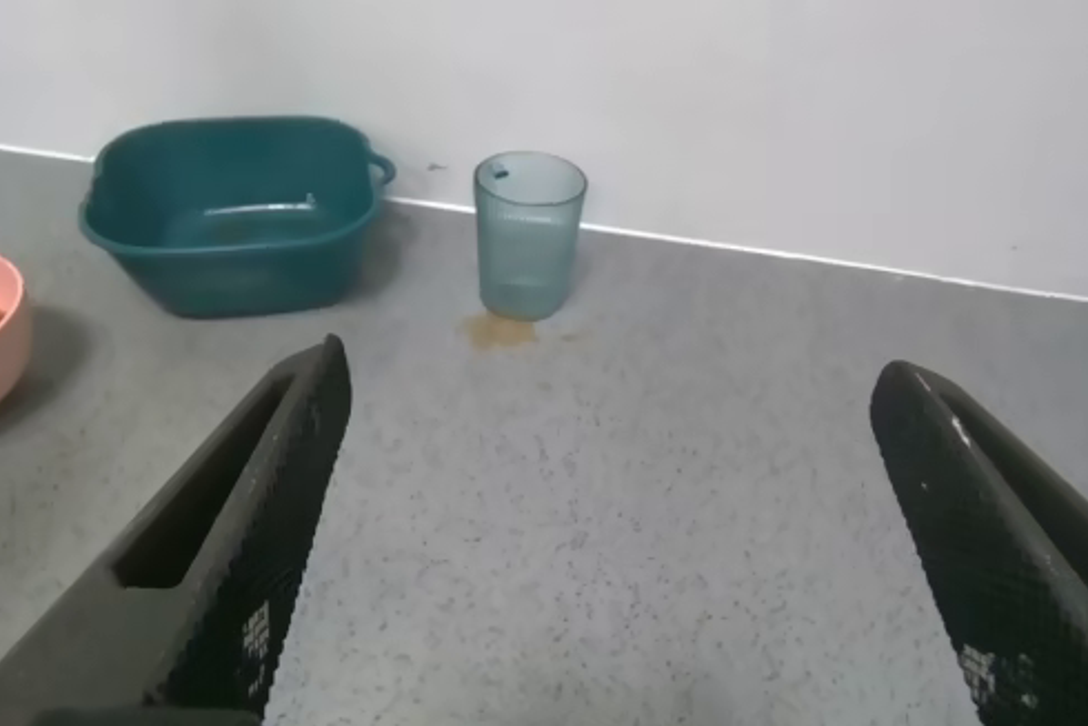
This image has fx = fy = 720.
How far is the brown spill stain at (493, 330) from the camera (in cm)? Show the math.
Physical size ~ 5.2 cm
Edges: (468, 334), (531, 325)
Size in pixels = sqrt((531 - 468)**2 + (334 - 325)**2) = 64 px
Depth = focal length * physical size / size in pixels = 720 * 5.2 / 64 = 58.5 cm
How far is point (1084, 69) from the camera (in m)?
0.564
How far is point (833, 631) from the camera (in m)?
0.401
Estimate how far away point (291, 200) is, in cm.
65.5
